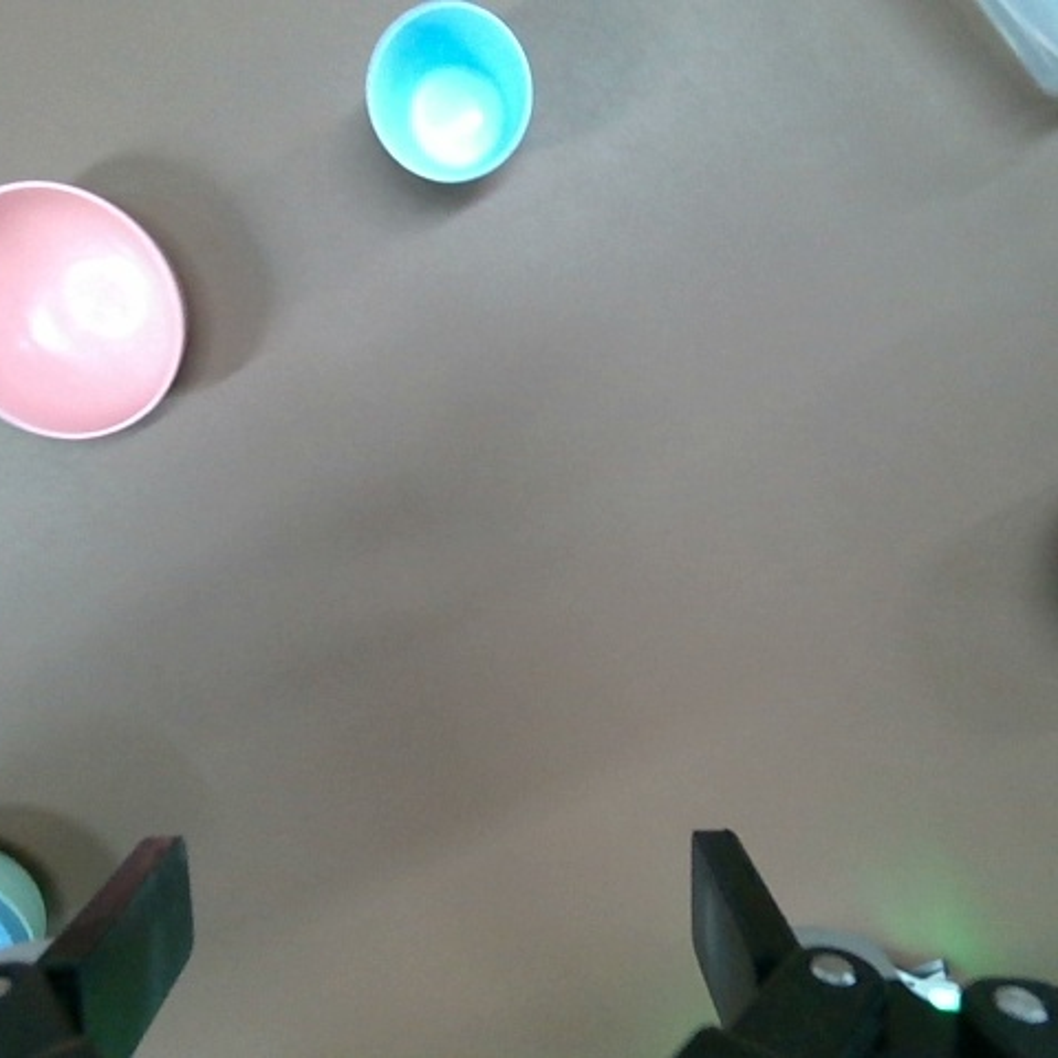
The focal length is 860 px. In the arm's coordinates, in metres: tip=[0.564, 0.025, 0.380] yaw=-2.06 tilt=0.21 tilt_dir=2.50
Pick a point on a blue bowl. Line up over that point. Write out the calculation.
Blue bowl: at (448, 93)
Where the gripper would land: (496, 428)
Gap right in the image ~ -0.023 m
Gap up in the image ~ 0.187 m
Image right, in the arm's axes = (cos(yaw), sin(yaw)) = (cos(-2.06), sin(-2.06)) = (-0.470, -0.883)
Image up, in the arm's axes = (-sin(yaw), cos(yaw)) = (0.883, -0.470)
Move = gap right * image right + gap up * image up = -0.023 * (-0.470, -0.883) + 0.187 * (0.883, -0.470) = (0.176, -0.068) m
New position = tip + move = (0.564, 0.025) + (0.176, -0.068) = (0.740, -0.043) m
Length of the move = sqrt(0.176**2 + (-0.068)**2) = 0.189 m
Lined up before the move (within 0.02 m)? 0.189 >= 0.02, so no
